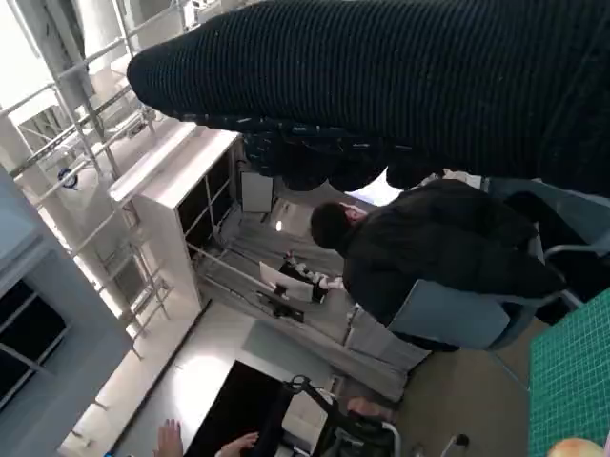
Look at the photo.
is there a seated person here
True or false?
true
